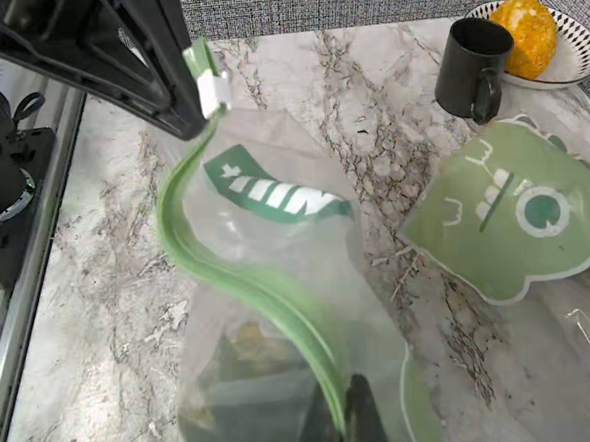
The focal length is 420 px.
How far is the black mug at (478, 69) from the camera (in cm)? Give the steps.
True size ≈ 7.5 cm
Edges: (442, 61), (499, 75)
Apparent size = √((499 − 442)² + (75 − 61)²) = 59 px
Depth = focal length × true size / apparent size = 420 × 7.5 / 59 = 53.4 cm
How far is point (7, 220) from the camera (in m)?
0.44
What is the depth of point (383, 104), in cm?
61.0
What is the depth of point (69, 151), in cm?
52.1
